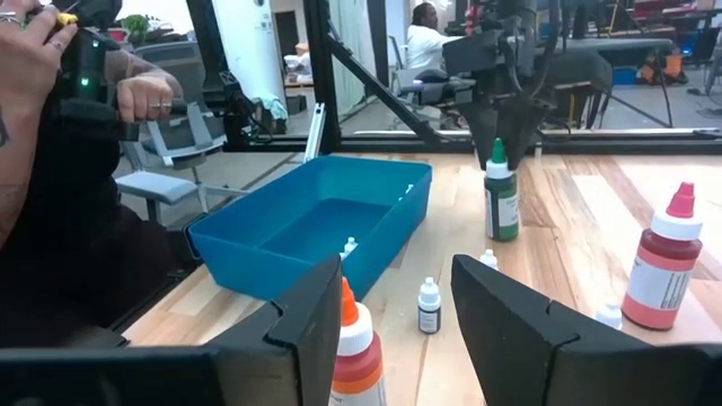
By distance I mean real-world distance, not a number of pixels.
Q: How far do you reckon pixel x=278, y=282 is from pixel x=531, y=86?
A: Roughly 30.4 centimetres in a straight line.
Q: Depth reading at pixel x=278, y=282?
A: It's about 33.8 centimetres away.
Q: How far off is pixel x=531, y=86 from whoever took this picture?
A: Around 35.0 centimetres.
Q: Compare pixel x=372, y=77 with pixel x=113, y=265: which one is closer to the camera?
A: Pixel x=113, y=265 sits closer.
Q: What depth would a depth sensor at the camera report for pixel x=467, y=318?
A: Looks like 9.2 centimetres.
